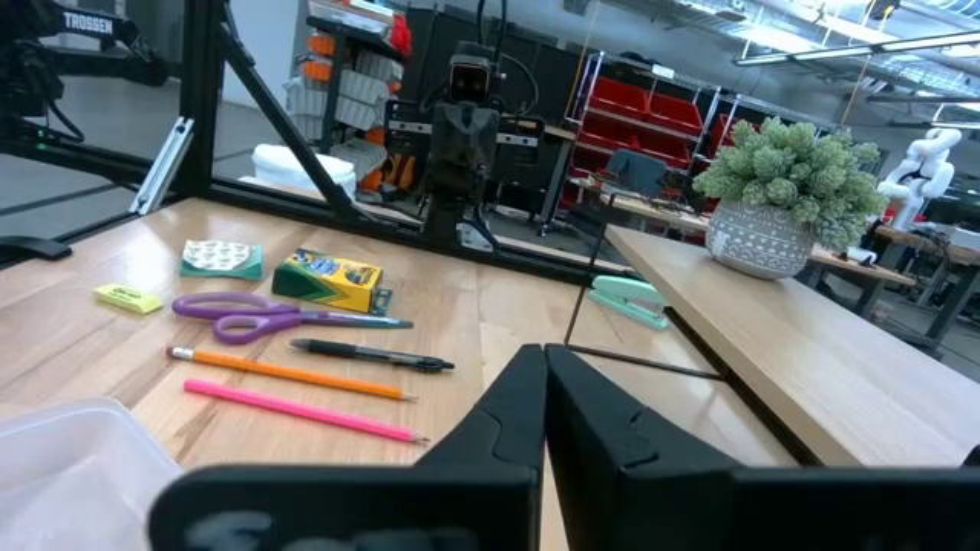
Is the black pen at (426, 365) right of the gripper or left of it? Left.
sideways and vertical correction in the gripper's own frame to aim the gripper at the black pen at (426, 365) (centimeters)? 6.9cm left, 16.9cm down.
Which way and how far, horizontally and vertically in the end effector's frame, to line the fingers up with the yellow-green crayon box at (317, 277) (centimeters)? 18.6cm left, 11.8cm down.
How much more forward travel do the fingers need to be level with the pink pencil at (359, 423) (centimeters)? 19.2cm.
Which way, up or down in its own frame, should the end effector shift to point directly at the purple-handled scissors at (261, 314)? Down.
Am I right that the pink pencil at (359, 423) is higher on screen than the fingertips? No.
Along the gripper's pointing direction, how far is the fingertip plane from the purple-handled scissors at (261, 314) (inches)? 11.7in.
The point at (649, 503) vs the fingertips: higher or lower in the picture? Lower.
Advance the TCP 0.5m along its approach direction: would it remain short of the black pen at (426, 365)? No.
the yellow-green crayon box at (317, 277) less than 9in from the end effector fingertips No.
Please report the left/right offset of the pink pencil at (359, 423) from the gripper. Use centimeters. 10.4cm left.
